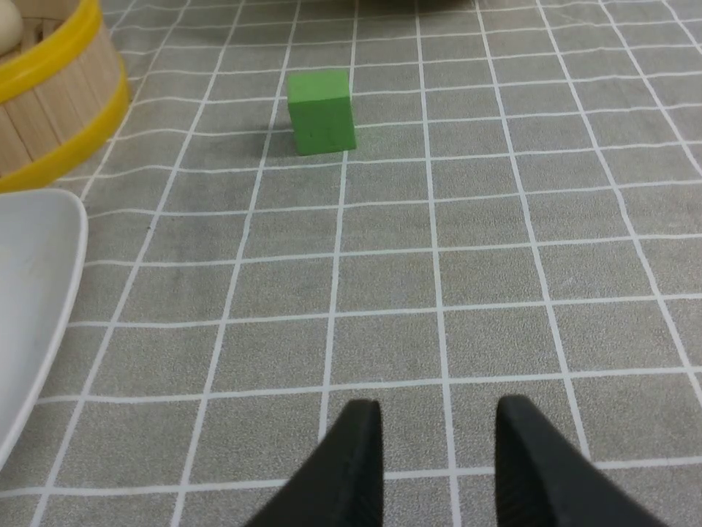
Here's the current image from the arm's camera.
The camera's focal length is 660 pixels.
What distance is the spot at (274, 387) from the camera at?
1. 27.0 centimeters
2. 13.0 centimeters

1.

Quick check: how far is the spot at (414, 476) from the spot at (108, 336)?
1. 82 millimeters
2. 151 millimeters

2.

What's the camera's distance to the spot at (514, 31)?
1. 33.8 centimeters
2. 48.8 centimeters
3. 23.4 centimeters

2.

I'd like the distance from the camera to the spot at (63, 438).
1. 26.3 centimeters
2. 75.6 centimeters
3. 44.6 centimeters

1.

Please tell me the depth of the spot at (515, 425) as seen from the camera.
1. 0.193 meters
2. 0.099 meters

2.

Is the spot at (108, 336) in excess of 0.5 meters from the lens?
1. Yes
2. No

2.

